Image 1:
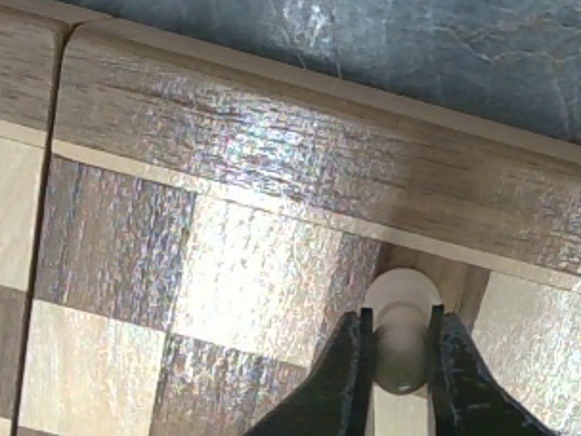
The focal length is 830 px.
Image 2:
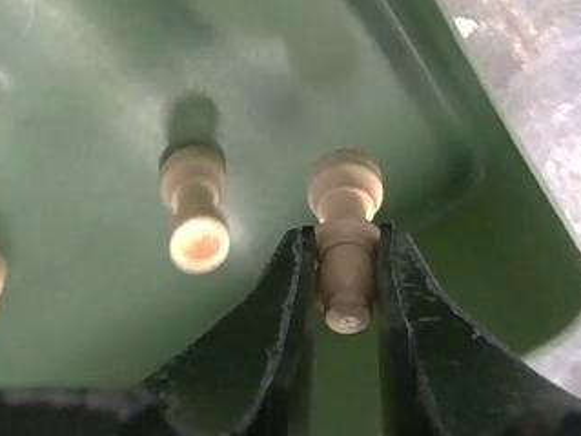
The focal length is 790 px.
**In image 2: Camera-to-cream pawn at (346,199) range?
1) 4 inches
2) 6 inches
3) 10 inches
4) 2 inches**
2)

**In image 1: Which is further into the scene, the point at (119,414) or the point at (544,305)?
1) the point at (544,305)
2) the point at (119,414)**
2)

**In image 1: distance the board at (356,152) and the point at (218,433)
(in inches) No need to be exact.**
3 inches

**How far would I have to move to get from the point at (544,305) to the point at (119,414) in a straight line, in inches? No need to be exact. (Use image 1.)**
4 inches

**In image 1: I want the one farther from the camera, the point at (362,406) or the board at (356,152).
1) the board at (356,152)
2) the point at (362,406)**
1)

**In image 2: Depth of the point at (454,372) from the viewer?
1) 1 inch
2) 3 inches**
2)

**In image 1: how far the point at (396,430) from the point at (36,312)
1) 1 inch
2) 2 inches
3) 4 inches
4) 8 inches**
3)

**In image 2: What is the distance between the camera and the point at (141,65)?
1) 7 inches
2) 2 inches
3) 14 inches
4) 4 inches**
1)

